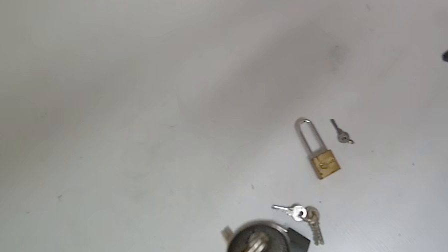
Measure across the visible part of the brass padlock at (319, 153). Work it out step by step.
Real size ≈ 7.7 cm
Edge pixels: (301, 118), (330, 175)
Size in the image = √((330 − 301)² + (175 − 118)²) = 64 px
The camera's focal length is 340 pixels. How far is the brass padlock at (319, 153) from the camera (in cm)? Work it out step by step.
Distance = focal length × real size ÷ size in the image = 340 × 7.7 ÷ 64 = 40.9 cm
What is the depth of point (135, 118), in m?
0.38
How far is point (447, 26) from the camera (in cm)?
57.4
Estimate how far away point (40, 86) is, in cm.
36.9
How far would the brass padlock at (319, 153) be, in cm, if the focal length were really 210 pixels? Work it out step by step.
Distance = focal length × real size ÷ size in the image = 210 × 7.7 ÷ 64 = 25.3 cm
